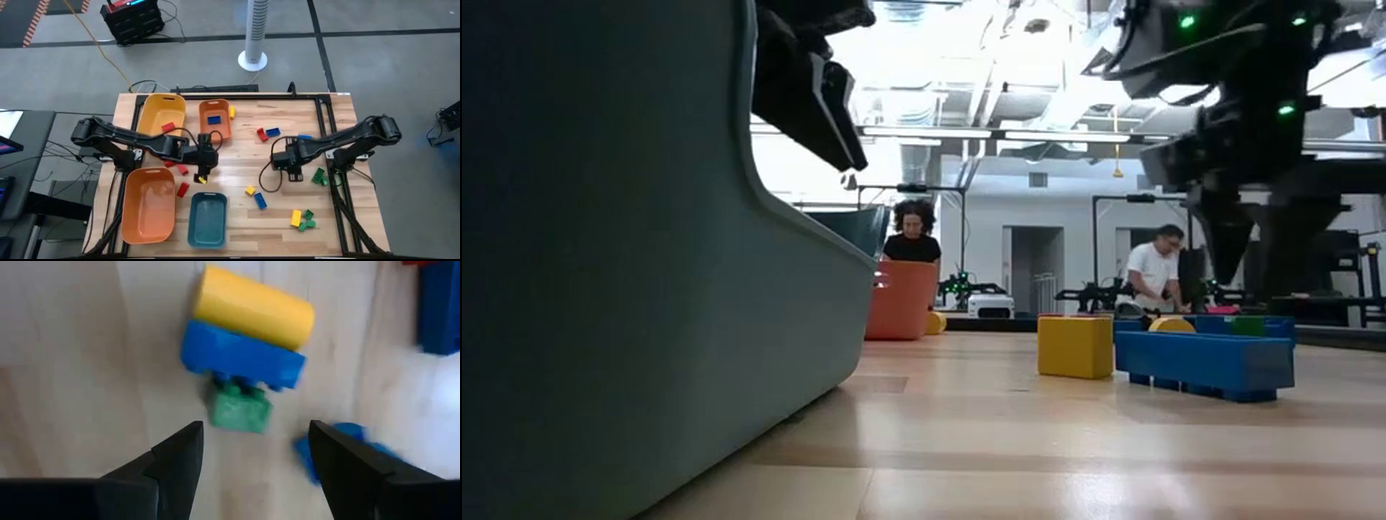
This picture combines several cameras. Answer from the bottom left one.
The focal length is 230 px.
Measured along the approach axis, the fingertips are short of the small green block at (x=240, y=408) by 4.1 cm.
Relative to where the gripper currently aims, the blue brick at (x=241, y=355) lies 0.6 cm left and 3.1 cm up.
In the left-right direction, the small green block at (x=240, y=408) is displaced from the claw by 0.6 cm left.
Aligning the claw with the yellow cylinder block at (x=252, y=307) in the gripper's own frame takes 0.1 cm left and 5.4 cm up.
